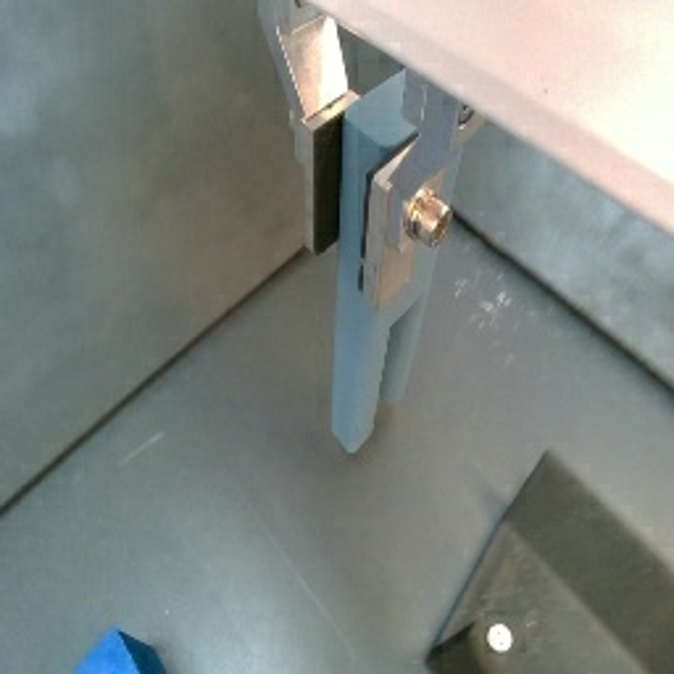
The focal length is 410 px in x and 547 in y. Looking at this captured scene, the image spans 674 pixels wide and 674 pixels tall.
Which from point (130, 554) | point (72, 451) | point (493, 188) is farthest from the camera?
point (493, 188)

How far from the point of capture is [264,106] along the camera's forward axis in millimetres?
309

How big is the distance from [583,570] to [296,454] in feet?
0.555

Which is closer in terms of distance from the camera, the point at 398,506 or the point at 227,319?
the point at 398,506

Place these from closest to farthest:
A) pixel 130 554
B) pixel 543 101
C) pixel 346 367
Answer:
1. pixel 543 101
2. pixel 346 367
3. pixel 130 554

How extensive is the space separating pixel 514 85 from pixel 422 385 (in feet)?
0.753

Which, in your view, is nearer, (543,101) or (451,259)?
(543,101)

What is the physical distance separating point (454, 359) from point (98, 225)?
0.247m

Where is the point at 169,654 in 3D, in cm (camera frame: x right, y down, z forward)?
(-8.3, 12.2, 21.1)

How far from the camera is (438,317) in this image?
0.318 m

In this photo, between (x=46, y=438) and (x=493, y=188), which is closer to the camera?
(x=46, y=438)

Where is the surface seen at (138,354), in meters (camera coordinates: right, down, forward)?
(-0.126, 0.007, 0.271)

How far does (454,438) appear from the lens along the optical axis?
0.895ft

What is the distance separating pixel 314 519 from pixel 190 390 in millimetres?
107

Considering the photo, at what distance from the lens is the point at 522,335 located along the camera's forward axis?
1.027 ft

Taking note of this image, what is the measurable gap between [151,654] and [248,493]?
78mm

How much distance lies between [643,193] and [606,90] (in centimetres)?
1.3

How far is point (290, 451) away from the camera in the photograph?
0.264 meters

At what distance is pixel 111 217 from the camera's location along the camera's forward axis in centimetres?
25.7

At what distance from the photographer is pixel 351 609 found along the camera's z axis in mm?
224

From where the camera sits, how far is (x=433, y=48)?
3.06 inches

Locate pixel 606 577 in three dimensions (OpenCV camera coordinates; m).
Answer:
(0.148, 0.095, 0.217)

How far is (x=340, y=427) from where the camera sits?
23.2cm
